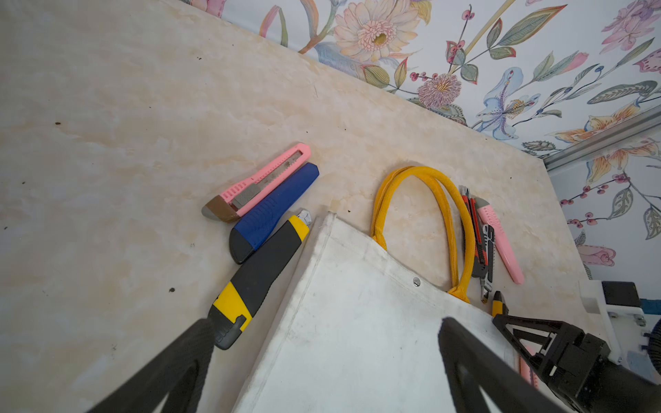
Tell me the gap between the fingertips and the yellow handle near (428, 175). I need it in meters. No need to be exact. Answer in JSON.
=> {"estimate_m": 0.36}
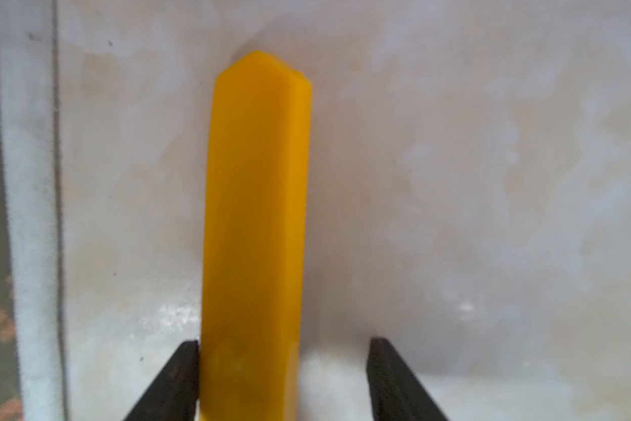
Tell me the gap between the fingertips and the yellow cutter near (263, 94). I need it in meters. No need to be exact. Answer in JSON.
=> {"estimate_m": 0.07}
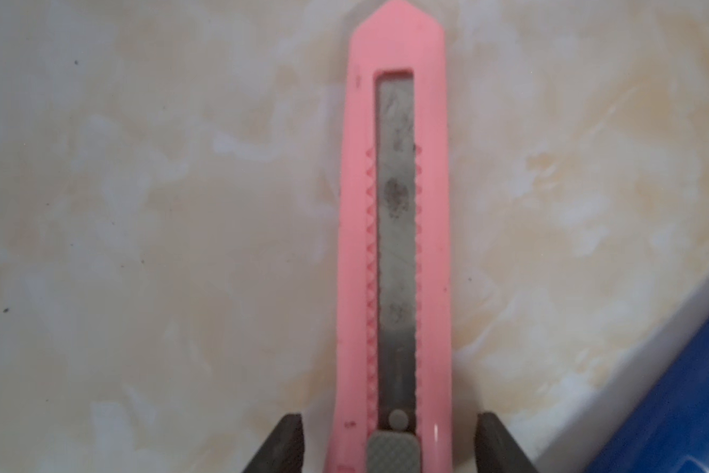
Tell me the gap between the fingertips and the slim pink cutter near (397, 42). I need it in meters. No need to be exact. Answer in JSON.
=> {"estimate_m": 0.10}
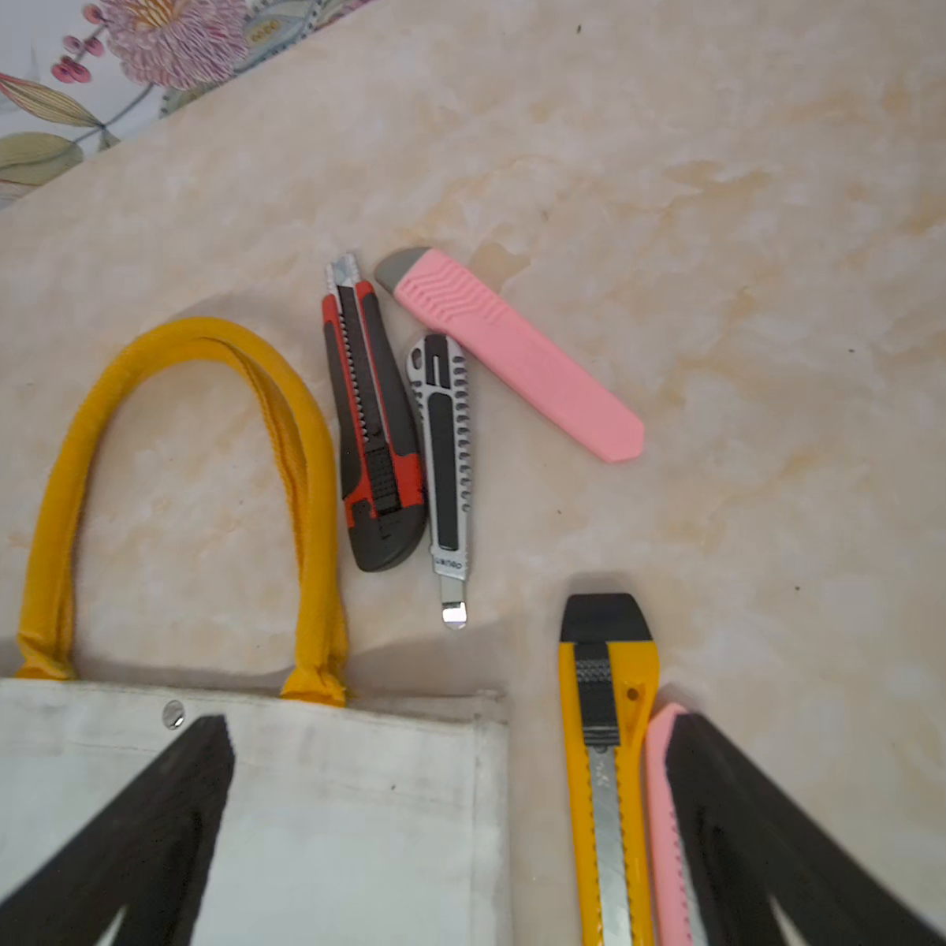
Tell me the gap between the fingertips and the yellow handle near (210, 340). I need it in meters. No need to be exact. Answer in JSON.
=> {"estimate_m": 0.25}
